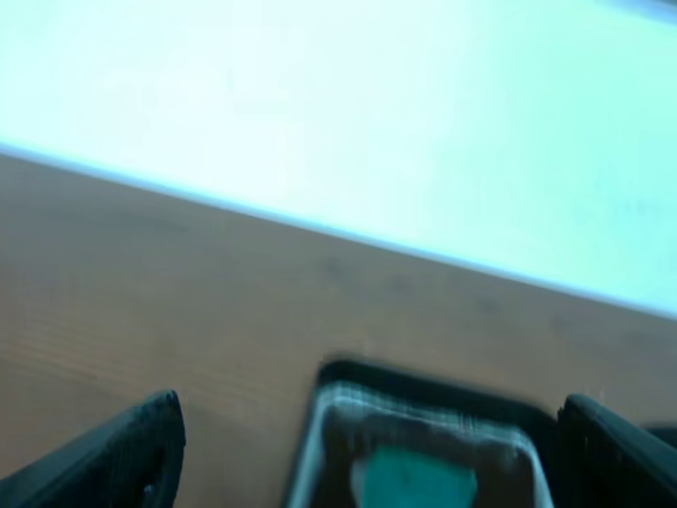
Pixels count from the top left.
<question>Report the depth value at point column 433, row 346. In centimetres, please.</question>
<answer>45.6 centimetres.</answer>
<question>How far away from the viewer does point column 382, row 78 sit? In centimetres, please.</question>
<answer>53.9 centimetres.</answer>
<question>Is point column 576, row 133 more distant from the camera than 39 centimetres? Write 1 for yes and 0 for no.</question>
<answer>1</answer>
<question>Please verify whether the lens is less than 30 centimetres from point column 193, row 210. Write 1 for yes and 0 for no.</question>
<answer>0</answer>
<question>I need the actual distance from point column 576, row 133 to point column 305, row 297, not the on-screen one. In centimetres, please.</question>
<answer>38.3 centimetres.</answer>
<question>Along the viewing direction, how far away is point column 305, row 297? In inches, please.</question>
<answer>19.2 inches.</answer>
